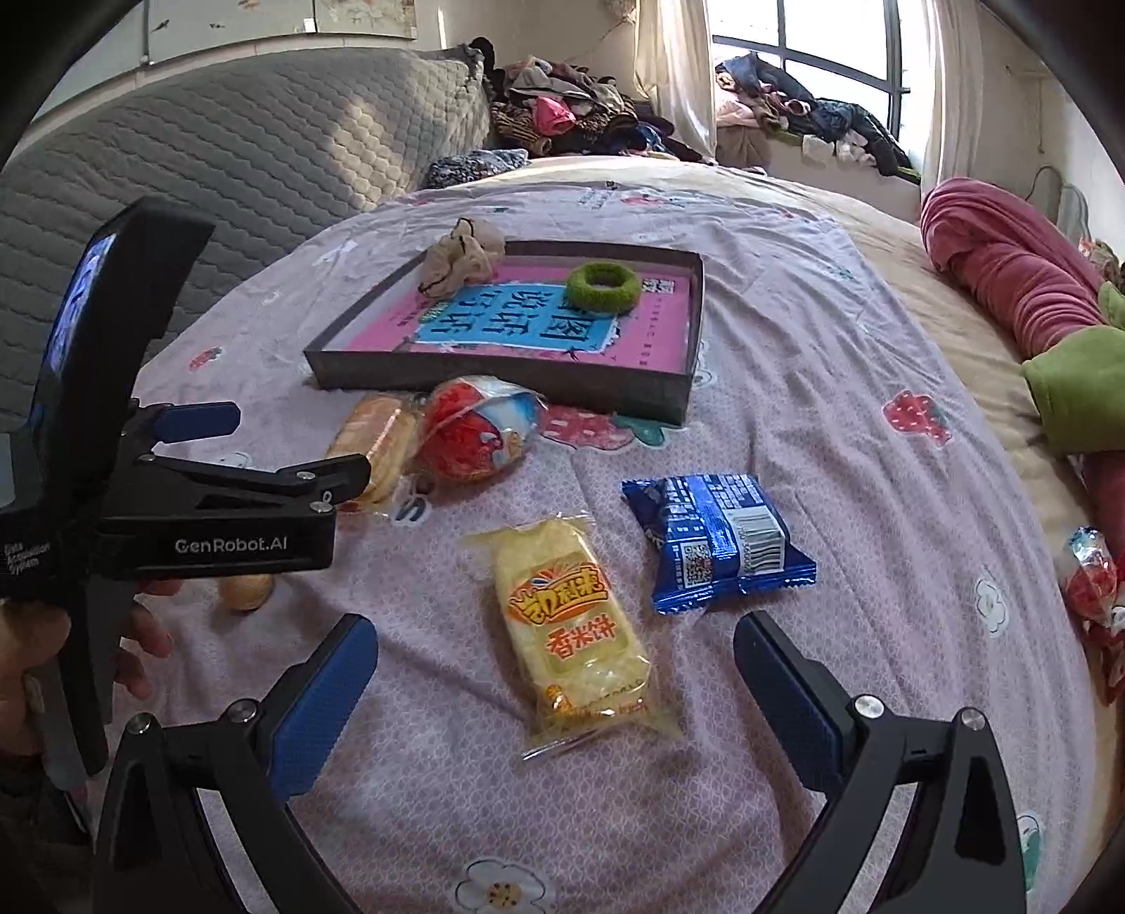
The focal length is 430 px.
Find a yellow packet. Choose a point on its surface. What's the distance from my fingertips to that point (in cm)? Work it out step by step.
Where the fingertips would meet: pixel (562, 610), depth ≈ 12.9 cm
Yellow packet: pixel (580, 652), depth ≈ 13.1 cm
Ahead = object depth - fingertip depth = 13.1 - 12.9 = 0.2 cm
Right of the fingertips ≈ 0.6 cm
Down from the fingertips ≈ 1.4 cm
Distance = √(ahead² + right² + down²) = √(0.2² + 0.6² + 1.4²) = 1.5 cm
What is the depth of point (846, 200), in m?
0.939
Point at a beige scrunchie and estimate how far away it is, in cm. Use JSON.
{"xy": [466, 258], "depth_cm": 36.2}
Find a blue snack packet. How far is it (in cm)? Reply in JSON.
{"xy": [721, 538], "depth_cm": 15.8}
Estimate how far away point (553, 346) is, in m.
0.308
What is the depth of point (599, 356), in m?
0.295
